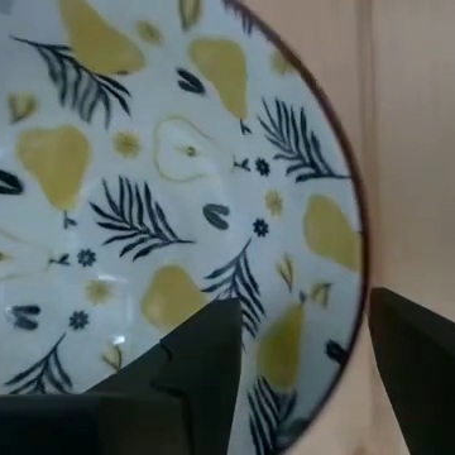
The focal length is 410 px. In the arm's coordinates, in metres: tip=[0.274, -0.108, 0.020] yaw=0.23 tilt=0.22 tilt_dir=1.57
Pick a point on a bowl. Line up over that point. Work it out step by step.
Bowl: pixel (106, 176)
Going straight down, the gripper lands at: (293, 285)
Error right in the picture ≈ -0.061 m
Error up in the picture ≈ 0.034 m
Picture right, in the arm's axes = (cos(yaw), sin(yaw)) = (cos(0.23), sin(0.23)) = (0.974, 0.228)
Picture up, in the arm's axes = (-sin(yaw), cos(yaw)) = (-0.228, 0.974)
Move = error right · picture right + error up · picture up = -0.061 · (0.974, 0.228) + 0.034 · (-0.228, 0.974) = (-0.067, 0.019) m
Target = tip + move = (0.274, -0.108) + (-0.067, 0.019) = (0.207, -0.089) m
Distance to move = √((-0.067)² + 0.019²) = 0.070 m
Lined up before the move (within 0.02 m)? 0.070 ≥ 0.02, so no
